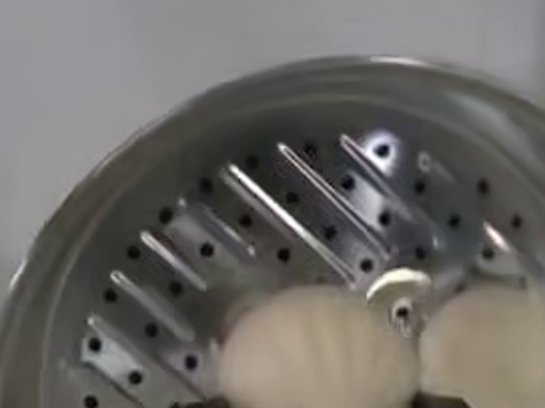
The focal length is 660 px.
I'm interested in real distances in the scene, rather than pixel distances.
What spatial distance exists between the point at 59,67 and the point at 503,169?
292 millimetres

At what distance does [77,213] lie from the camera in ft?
0.773

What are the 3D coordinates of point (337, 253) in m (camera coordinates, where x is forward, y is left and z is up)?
(0.320, -0.032, -0.024)

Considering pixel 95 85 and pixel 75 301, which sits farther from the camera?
pixel 95 85

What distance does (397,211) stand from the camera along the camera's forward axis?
32.2 cm

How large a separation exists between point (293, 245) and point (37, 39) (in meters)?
0.243

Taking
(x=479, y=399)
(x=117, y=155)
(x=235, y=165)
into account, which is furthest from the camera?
(x=235, y=165)

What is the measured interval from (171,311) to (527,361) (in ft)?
0.545

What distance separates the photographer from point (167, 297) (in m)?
0.313

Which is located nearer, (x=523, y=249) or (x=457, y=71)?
(x=457, y=71)

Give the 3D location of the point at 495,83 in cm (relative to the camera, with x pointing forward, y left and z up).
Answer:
(25.6, -8.6, 4.6)

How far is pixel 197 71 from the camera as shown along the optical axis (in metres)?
0.458

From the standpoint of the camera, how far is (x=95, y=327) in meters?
0.311

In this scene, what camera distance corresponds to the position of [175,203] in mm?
312

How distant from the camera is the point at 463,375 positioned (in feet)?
0.946

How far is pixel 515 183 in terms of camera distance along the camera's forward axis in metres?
0.324

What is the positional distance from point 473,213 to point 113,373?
0.631 ft

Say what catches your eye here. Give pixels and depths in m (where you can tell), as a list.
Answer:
- perforated tray (323, 221): 0.319 m
- bun (319, 373)
